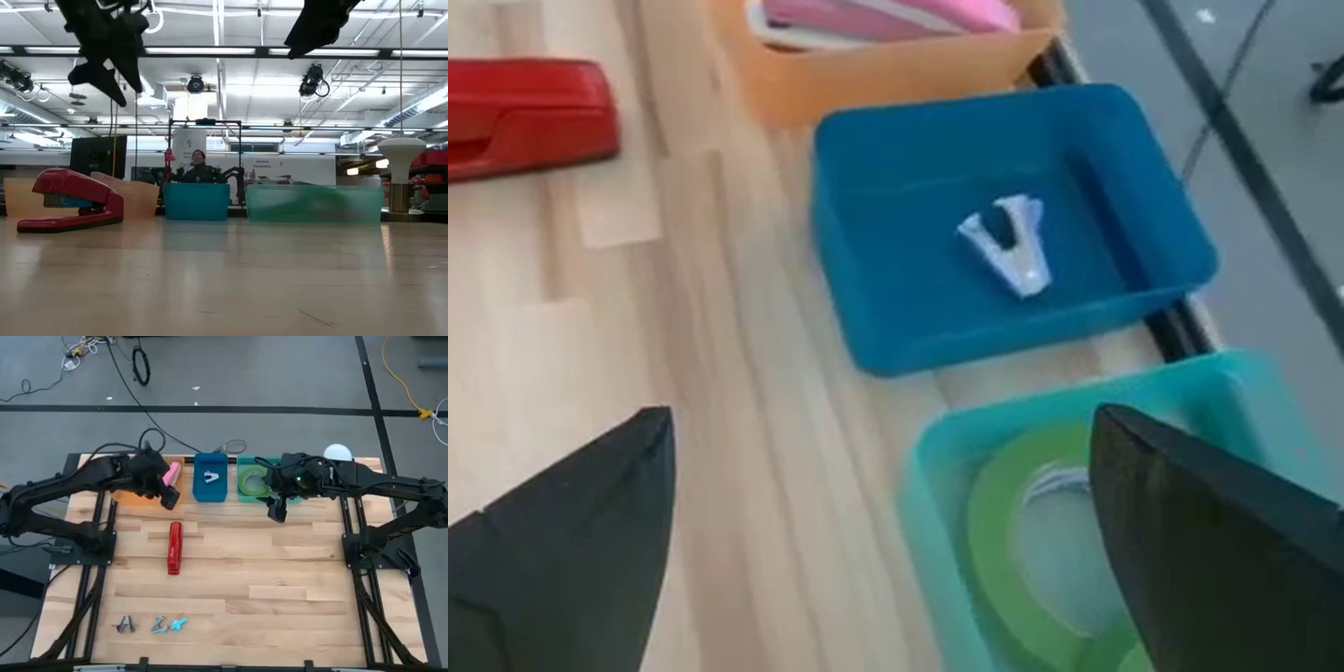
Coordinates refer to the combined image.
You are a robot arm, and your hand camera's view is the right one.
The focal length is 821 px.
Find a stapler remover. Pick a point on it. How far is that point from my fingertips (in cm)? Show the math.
Where the fingertips would meet: pixel (894, 440), depth ~ 10.9 cm
Stapler remover: pixel (1007, 254), depth ~ 44.9 cm
Ahead = object depth - fingertip depth = 44.9 - 10.9 = 34.0 cm
Right of the fingertips ~ 9.5 cm
Down from the fingertips ~ -4.5 cm
Total distance = sqrt(ahead**2 + right**2 + down**2) = sqrt(34.0**2 + 9.5**2 + (-4.5)**2) = 35.6 cm
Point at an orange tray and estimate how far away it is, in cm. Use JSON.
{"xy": [848, 82], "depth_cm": 45.3}
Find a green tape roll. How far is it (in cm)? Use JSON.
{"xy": [1039, 549], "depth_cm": 38.8}
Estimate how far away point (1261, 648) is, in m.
0.072
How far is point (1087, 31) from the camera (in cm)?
179.1
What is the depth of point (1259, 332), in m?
1.489
